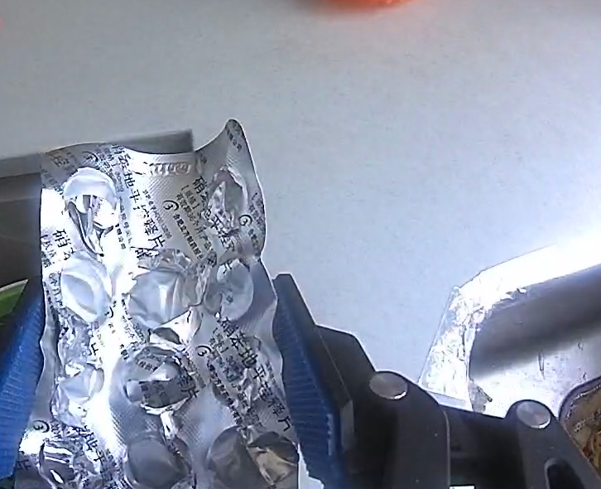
Q: I want the depth gap: how far behind the spot at pixel (146, 443) is the spot at pixel (512, 378)?
A: 4.1 inches
Q: Is it the spot at pixel (55, 85) or the spot at pixel (92, 360) that's farther from the camera?
A: the spot at pixel (55, 85)
Q: Roughly how far is the spot at pixel (342, 113) from the spot at pixel (512, 378) in the actual scene?
A: 6.4 inches
Q: Based on this photo, what's the distance between the spot at pixel (92, 360) and the spot at pixel (146, 443)?
A: 0.9 inches
Q: How far does the camera sit from the spot at pixel (131, 139)?
A: 10.1 inches
Q: How far into the scene is the spot at pixel (483, 113), counting from the camera?
A: 10.9 inches
Q: What depth would a depth sensor at the camera report for the spot at pixel (342, 113)?
A: 10.7 inches
Q: Find the real distance, not the image one, between the spot at pixel (55, 85) and the spot at pixel (131, 139).
A: 2.8 inches
